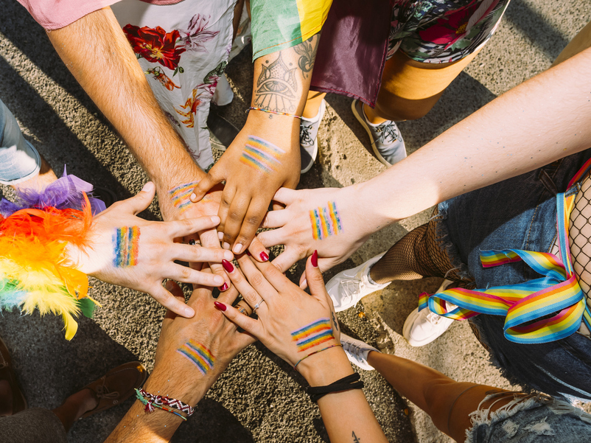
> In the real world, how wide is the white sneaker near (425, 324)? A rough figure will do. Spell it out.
Eight centimetres.
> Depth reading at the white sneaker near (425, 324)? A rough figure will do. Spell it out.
Ninety-five centimetres.
